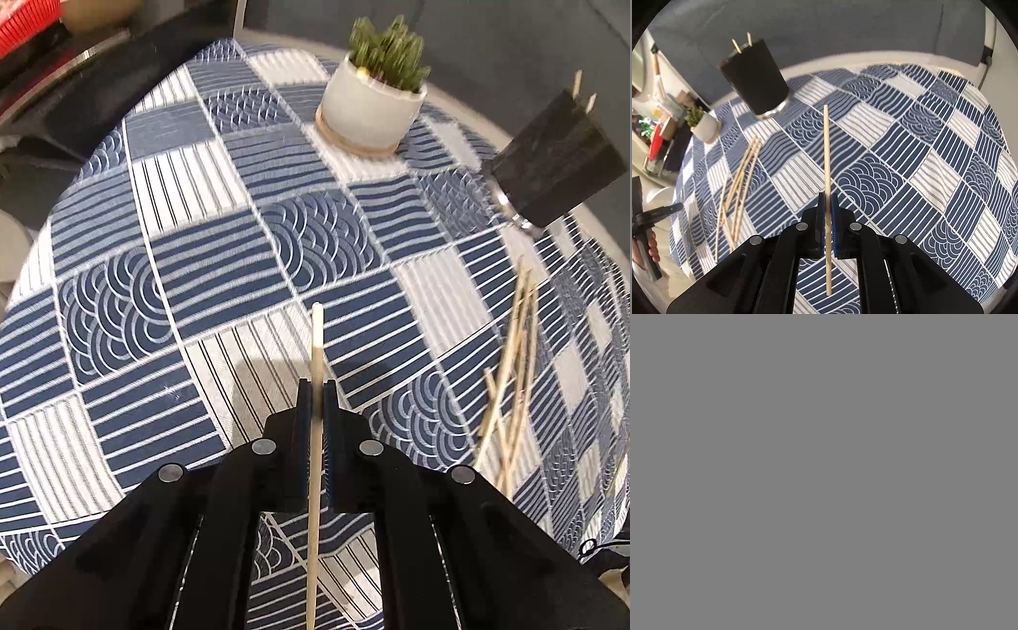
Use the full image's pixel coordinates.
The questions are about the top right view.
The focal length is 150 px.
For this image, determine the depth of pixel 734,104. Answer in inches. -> 15.2
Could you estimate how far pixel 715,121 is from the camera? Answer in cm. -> 33.5
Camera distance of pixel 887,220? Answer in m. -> 0.168
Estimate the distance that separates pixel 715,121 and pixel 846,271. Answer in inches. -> 18.5
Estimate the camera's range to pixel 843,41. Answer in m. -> 0.316
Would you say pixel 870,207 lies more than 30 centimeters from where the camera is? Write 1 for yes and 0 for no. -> 0
